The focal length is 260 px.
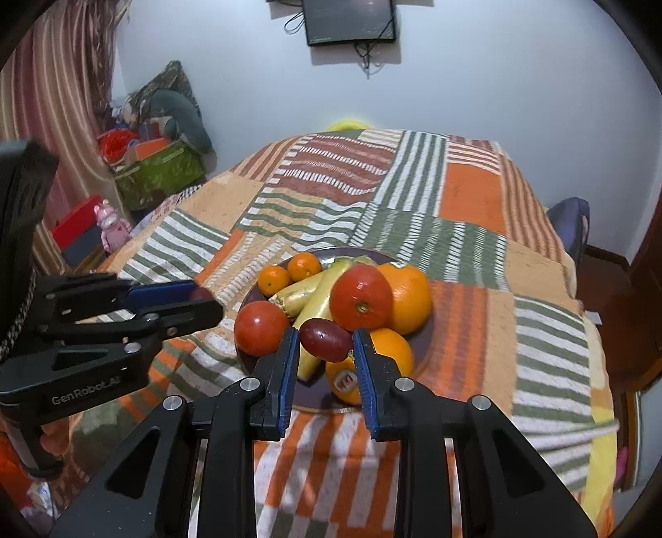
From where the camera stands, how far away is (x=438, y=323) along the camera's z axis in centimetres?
22.6

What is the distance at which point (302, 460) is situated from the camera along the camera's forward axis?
0.148m

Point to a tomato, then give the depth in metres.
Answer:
[260, 327], 0.203 metres

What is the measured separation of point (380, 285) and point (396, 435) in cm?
11.3

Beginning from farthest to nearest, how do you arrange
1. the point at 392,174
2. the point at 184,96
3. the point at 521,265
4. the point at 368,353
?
the point at 184,96 > the point at 392,174 > the point at 521,265 > the point at 368,353

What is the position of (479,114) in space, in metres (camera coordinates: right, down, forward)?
(0.710, -0.725, 0.836)

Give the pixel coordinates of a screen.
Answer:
[350,20]

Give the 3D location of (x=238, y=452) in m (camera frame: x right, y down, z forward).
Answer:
(-0.021, 0.044, 0.049)

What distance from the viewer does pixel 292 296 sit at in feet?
0.774

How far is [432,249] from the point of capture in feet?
1.018

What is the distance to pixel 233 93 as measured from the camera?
1081 millimetres

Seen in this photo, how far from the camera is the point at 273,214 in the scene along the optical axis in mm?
391

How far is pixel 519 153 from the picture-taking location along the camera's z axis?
868mm

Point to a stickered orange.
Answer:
(389, 352)

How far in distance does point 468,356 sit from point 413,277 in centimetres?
8.9

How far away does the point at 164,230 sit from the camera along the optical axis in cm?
35.7

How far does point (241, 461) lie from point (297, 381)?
0.522 feet

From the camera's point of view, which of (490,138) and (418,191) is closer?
(418,191)

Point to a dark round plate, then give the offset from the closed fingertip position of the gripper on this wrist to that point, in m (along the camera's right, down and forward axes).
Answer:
(426, 343), offset (0.085, 0.022, 0.067)

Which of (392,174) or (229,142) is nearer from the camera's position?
(392,174)

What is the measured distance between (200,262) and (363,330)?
0.310 m
